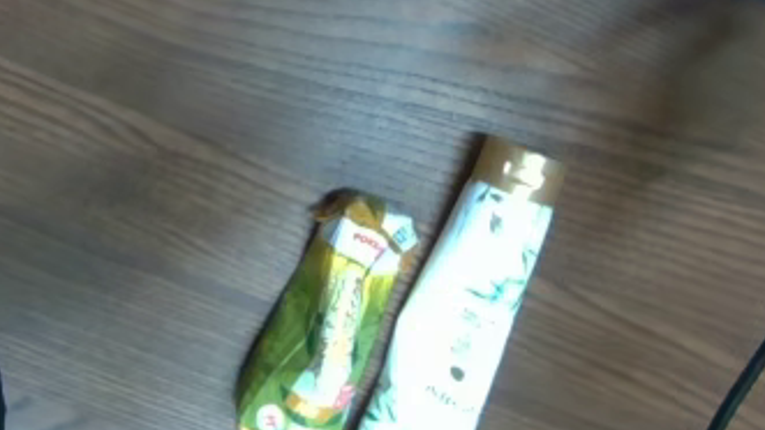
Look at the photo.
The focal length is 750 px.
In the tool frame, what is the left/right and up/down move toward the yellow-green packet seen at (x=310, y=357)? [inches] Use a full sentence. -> The in-plane displacement from the gripper axis to the yellow-green packet seen at (x=310, y=357) amounts to 1.5 inches left and 7.9 inches down.
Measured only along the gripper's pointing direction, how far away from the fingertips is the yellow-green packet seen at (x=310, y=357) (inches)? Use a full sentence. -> The approach depth from the fingertips to the yellow-green packet seen at (x=310, y=357) is about 8.5 inches.
